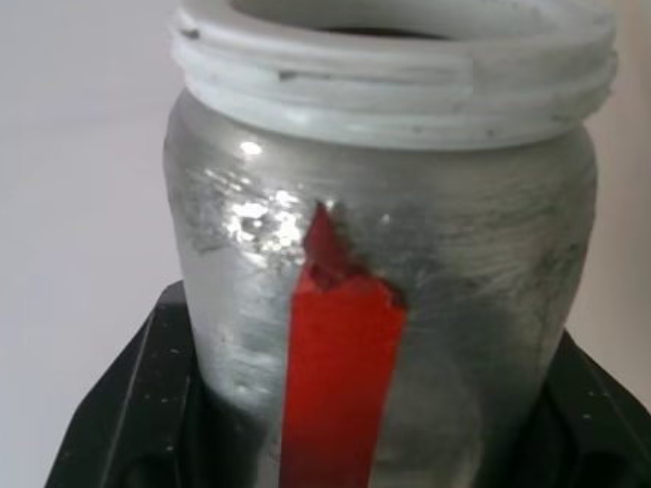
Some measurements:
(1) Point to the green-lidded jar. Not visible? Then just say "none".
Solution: none
